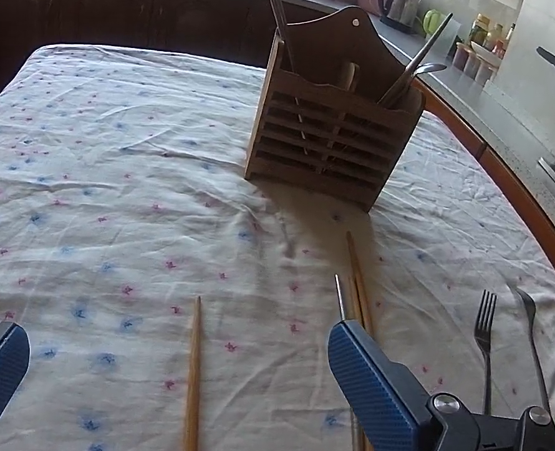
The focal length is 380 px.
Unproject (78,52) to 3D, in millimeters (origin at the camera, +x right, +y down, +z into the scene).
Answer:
(-302, -280, 506)

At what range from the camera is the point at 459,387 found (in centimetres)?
27.5

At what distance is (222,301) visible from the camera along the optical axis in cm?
26.2

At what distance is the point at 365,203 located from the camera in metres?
0.41

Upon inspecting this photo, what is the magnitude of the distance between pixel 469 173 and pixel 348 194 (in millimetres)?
339

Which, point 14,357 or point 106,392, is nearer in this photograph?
point 14,357

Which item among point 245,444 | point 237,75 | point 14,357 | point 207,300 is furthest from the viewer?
point 237,75

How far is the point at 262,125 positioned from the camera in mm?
345

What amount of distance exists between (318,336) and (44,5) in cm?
147.6

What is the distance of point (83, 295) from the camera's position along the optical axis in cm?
22.5

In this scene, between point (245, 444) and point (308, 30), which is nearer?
point (245, 444)

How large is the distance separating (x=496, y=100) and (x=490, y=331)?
0.95 meters

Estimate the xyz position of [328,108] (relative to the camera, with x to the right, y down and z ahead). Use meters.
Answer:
(0.050, -0.103, 0.335)

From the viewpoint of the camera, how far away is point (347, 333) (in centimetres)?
11.0

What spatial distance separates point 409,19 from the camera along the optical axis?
1444 millimetres

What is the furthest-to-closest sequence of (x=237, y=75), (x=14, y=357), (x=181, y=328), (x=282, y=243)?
(x=237, y=75) > (x=282, y=243) > (x=181, y=328) > (x=14, y=357)

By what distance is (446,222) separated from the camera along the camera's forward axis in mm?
453

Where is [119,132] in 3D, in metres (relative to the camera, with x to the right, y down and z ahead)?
(-0.163, -0.099, 0.372)

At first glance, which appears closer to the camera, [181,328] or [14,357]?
[14,357]

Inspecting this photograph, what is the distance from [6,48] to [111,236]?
144.0 centimetres

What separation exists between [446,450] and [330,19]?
1.204ft

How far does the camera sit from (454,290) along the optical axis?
0.36m

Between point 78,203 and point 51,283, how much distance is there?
3.38 inches
